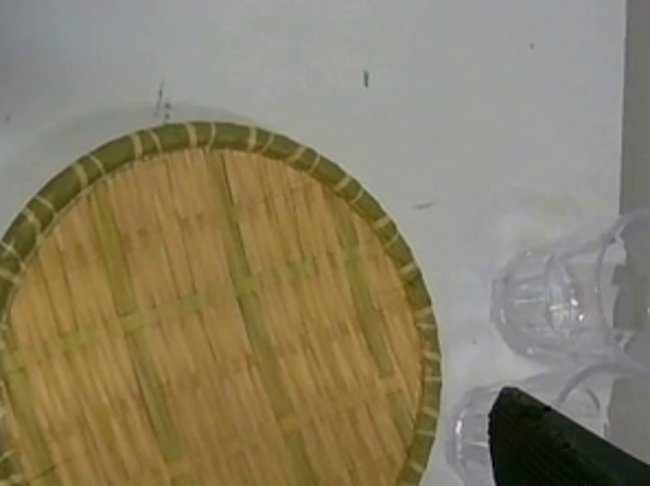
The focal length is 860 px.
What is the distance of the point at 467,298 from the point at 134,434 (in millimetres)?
160

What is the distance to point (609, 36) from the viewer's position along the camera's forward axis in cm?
44.0

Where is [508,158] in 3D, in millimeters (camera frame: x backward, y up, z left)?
(-399, 38, -83)

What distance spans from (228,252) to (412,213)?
3.65 inches

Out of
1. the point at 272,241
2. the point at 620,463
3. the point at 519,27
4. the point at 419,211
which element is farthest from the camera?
the point at 519,27

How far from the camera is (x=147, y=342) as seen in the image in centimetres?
29.6

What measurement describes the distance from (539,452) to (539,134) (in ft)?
1.000

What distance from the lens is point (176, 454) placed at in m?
0.295

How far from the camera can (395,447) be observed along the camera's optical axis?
0.329 m

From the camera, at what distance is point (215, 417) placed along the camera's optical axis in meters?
0.305

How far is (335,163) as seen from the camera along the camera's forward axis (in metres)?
0.355

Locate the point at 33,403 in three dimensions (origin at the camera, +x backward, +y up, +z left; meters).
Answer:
(-0.270, -0.052, 0.094)

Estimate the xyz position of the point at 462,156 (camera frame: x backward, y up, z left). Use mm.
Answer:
(-386, 38, -60)

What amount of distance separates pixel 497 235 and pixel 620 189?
0.082 m

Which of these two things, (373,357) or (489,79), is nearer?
(373,357)

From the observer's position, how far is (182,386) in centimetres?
30.1

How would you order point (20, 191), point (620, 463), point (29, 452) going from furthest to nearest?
point (20, 191), point (29, 452), point (620, 463)

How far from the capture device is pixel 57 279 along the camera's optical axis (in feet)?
0.919

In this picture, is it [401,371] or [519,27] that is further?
[519,27]

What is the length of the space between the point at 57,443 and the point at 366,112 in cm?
18.3

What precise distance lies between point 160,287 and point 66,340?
3.8cm

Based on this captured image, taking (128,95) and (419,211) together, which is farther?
(419,211)

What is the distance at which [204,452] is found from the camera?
0.985 feet
